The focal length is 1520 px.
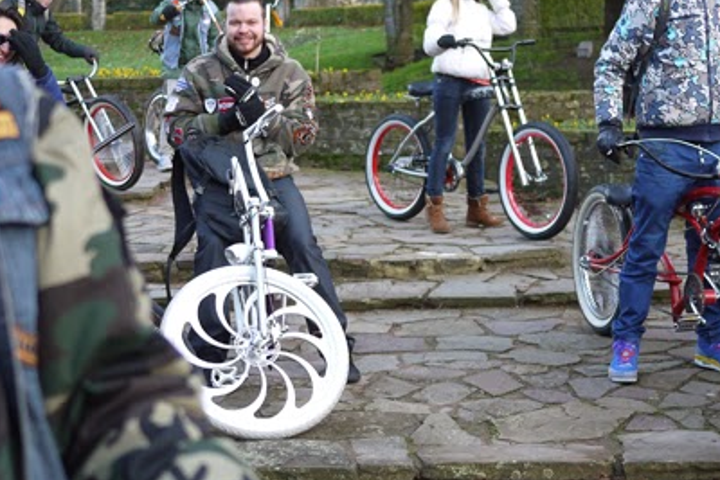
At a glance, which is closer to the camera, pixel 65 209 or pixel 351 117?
pixel 65 209

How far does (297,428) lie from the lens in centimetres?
625

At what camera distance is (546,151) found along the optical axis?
10977 mm

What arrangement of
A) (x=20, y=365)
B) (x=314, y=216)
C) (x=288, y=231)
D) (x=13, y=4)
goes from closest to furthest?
1. (x=20, y=365)
2. (x=288, y=231)
3. (x=13, y=4)
4. (x=314, y=216)

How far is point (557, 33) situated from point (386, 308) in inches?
810

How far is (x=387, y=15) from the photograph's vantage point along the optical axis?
2787 centimetres

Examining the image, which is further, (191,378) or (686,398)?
(686,398)

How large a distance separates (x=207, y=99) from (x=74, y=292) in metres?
5.32

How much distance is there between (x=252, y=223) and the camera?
21.9ft

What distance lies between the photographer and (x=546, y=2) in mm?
33265

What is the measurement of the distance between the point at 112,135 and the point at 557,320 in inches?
238

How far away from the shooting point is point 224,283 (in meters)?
6.41

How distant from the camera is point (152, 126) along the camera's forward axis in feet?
49.0

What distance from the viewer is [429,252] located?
33.3 ft

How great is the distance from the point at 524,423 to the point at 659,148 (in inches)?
56.2

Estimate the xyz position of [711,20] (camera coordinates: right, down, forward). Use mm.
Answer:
(1576, -982, 6762)

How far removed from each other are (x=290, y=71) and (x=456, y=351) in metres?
1.85

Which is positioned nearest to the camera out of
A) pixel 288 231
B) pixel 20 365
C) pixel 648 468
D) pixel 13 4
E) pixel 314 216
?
pixel 20 365

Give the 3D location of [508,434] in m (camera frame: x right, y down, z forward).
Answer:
(0.62, 0.80, 6.34)

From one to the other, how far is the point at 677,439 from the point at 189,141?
2548 millimetres

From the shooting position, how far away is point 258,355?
6.48 m

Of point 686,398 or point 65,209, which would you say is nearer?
point 65,209

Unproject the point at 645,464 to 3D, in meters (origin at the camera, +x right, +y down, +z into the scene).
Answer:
(1.09, 0.86, 5.84)
